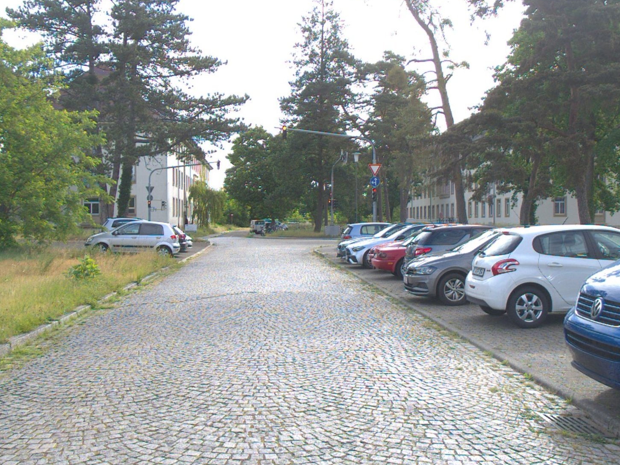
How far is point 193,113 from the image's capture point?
49.5 meters

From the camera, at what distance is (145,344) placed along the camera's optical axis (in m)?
8.69

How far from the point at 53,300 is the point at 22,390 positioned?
5.99 meters

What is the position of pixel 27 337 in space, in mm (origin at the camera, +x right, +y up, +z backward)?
(-3802, -1346, -9175)

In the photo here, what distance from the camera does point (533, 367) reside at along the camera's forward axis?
7702 millimetres

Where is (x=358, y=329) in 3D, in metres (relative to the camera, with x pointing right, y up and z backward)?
(0.70, -1.33, -9.95)

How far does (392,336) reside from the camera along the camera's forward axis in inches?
370

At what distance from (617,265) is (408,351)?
2707 millimetres

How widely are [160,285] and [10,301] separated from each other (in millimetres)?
6304

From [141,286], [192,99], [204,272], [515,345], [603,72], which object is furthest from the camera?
[192,99]

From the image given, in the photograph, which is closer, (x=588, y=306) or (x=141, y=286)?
(x=588, y=306)

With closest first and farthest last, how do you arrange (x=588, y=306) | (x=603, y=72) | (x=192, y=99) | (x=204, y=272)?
1. (x=588, y=306)
2. (x=204, y=272)
3. (x=603, y=72)
4. (x=192, y=99)

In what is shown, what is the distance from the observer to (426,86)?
147 ft

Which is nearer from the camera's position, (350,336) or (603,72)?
(350,336)

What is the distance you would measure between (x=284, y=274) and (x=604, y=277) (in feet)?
46.3

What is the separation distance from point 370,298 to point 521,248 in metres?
4.25

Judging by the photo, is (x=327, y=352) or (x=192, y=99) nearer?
(x=327, y=352)

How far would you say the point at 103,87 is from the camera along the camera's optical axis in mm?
51695

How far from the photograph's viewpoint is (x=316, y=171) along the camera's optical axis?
7449 centimetres

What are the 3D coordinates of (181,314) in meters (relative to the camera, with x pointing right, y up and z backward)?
(-2.18, -1.33, -11.69)

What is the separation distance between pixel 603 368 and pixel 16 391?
5.23 metres

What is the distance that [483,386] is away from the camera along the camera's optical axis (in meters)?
6.71

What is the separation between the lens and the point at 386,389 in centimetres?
644
